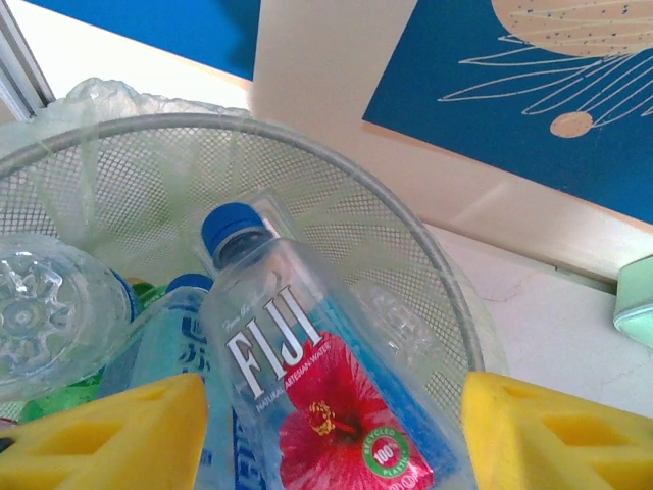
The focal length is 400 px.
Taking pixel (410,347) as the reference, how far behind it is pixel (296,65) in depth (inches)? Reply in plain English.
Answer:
About 7.2 inches further away.
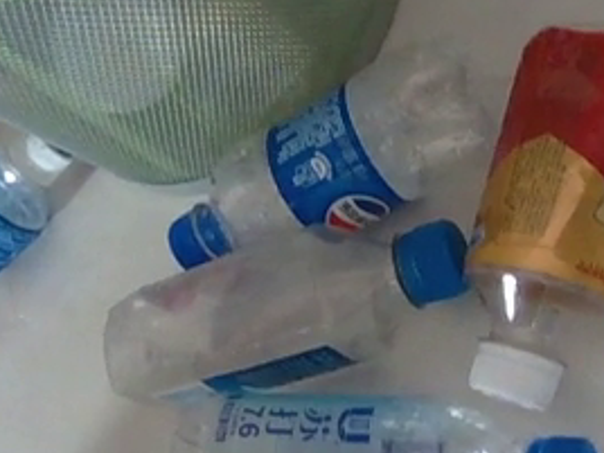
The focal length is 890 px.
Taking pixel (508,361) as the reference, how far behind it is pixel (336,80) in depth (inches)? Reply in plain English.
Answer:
About 4.5 inches further away.
